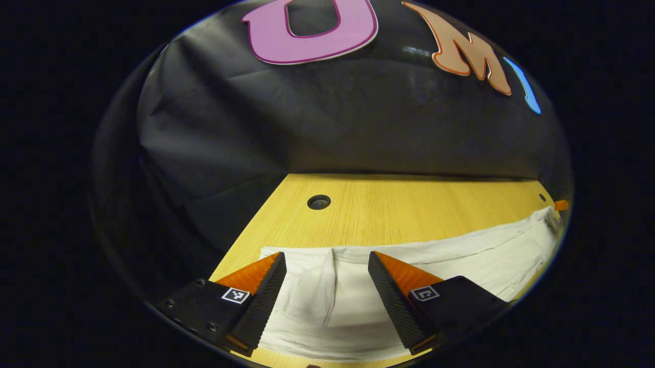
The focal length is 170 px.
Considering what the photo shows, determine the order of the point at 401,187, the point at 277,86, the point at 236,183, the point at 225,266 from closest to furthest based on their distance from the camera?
the point at 225,266 < the point at 277,86 < the point at 401,187 < the point at 236,183

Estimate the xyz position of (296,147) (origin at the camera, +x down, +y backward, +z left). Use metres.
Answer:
(-0.153, -0.535, 0.104)

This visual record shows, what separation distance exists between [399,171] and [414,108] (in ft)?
0.811

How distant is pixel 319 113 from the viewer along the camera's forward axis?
1.395 ft

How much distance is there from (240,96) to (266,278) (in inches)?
22.49

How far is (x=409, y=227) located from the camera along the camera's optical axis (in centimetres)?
34.3

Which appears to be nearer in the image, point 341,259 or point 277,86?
point 341,259

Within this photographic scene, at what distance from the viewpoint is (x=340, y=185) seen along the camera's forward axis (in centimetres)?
52.9

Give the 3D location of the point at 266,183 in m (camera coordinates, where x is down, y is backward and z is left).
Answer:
(-0.018, -0.647, 0.252)

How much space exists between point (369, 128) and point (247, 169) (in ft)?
1.564

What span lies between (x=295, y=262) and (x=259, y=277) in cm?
22.1

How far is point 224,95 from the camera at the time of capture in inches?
15.64

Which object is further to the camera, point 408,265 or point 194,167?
point 194,167

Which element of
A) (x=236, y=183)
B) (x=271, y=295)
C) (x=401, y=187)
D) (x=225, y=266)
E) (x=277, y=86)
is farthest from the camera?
(x=236, y=183)

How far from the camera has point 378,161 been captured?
50.6 centimetres

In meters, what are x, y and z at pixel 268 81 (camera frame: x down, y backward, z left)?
(-0.355, -0.364, 0.173)

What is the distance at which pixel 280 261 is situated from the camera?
0.131 meters

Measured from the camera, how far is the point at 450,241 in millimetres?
266

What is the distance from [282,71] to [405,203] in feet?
1.790

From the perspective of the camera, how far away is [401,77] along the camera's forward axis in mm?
290

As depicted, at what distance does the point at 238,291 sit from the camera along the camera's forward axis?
6.9cm

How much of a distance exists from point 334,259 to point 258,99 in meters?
0.541
